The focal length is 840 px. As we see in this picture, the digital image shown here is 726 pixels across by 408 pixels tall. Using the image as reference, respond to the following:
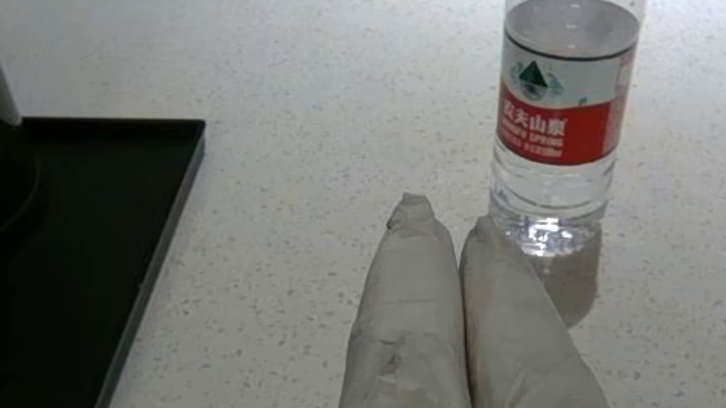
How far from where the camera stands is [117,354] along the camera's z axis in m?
0.386

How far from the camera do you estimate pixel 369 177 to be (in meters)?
0.500

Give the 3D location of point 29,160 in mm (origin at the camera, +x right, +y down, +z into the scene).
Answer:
(-182, -23, 463)

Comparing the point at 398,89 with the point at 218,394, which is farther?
the point at 398,89

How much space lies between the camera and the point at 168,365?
0.394 meters

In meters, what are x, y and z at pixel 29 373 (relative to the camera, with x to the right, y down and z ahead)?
(-0.156, 0.079, 0.383)

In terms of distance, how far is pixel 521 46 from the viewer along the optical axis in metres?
0.386

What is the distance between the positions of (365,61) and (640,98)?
7.51 inches

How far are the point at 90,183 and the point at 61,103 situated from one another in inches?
4.13

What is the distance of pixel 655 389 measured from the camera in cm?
37.0

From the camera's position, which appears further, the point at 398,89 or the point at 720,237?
the point at 398,89

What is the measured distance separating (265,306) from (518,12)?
18.5 cm

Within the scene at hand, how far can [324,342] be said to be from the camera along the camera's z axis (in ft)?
1.310

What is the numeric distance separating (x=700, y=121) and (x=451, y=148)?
0.165 m

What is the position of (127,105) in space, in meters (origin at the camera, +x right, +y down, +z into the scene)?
(-0.157, -0.064, 0.570)

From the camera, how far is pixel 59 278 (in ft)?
1.417

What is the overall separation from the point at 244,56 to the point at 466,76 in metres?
0.160

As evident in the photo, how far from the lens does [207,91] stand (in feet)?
1.904

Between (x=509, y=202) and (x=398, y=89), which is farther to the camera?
(x=398, y=89)

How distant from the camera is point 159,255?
0.444 meters

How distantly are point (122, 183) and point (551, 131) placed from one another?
248 millimetres
